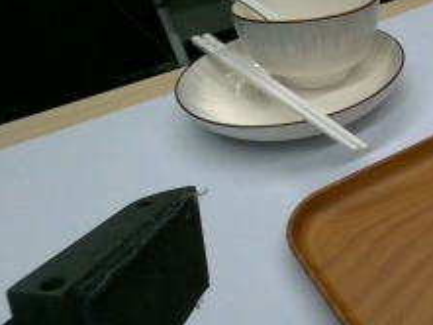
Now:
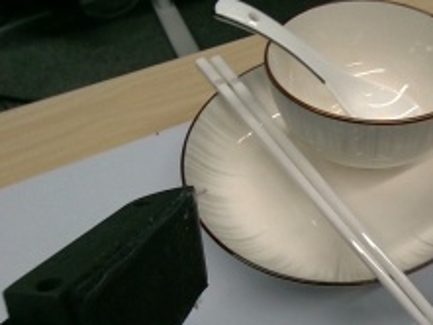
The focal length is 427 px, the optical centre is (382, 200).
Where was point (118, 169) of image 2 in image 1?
[138, 115]
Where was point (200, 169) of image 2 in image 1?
[192, 94]
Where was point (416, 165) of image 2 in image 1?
[352, 83]
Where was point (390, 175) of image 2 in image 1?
[332, 90]
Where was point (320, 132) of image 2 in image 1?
[266, 41]
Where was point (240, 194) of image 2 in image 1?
[221, 111]
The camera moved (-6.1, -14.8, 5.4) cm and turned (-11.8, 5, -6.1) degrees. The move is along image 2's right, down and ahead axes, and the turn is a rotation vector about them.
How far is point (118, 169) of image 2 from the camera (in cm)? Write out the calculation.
Match in image 1: (138, 115)
Lens distortion: small
With the camera's turn undone = (138, 115) rotated by (11.8, -5, 6.1) degrees = (82, -22)
Disparity in y = -22 - 169 = -191 px
Pixels from centre = -22 - 200 = -222 px
Depth = (focal length × move down - pixels from centre × move ahead) / disparity = (427 × (-14.8) - (-222) × 5.4) / (-191) = (-6319.6 - (-1198.8)) / (-191) = -5120.8 / (-191) = 26.8 cm
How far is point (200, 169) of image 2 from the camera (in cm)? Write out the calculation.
Match in image 1: (192, 94)
Lens distortion: small
With the camera's turn undone = (192, 94) rotated by (11.8, -5, 6.1) degrees = (146, -39)
Disparity in y = -39 - 169 = -208 px
Pixels from centre = -39 - 200 = -239 px
Depth = (focal length × move down - pixels from centre × move ahead) / disparity = (427 × (-14.8) - (-239) × 5.4) / (-208) = (-6319.6 - (-1290.6)) / (-208) = -5029 / (-208) = 24.2 cm
